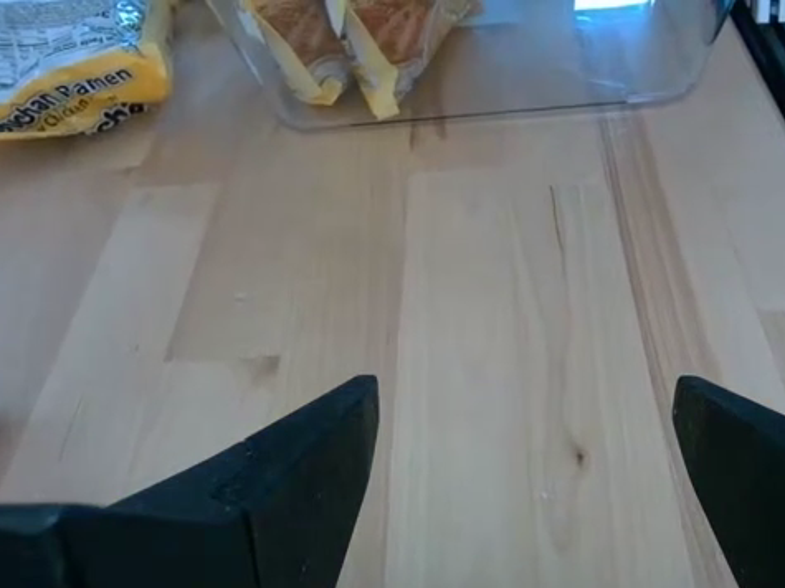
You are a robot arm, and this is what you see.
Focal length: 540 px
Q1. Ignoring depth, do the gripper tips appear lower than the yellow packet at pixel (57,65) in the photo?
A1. Yes.

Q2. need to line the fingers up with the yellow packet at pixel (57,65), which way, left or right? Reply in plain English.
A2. To reach the yellow packet at pixel (57,65), the hand has to go left.

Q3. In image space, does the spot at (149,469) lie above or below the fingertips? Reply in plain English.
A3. The spot at (149,469) appears below the fingertips in the image.

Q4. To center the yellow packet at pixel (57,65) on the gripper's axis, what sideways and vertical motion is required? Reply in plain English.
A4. To line the gripper up with the yellow packet at pixel (57,65) in its own frame, it should move 21.1 centimetres left and 7.6 centimetres up.

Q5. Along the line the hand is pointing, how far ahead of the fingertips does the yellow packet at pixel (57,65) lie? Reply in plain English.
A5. The along-axis distance from the fingertips to the yellow packet at pixel (57,65) works out to 18.0 centimetres.

